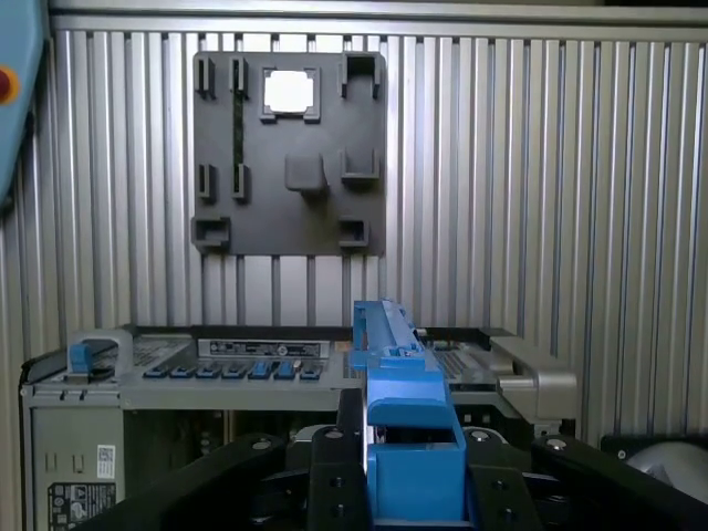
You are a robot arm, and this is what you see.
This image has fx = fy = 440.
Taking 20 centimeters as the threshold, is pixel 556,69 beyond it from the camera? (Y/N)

Y

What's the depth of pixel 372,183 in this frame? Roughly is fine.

48 centimeters

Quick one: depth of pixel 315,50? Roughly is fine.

48 centimeters

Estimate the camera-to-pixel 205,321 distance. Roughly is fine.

49 centimeters

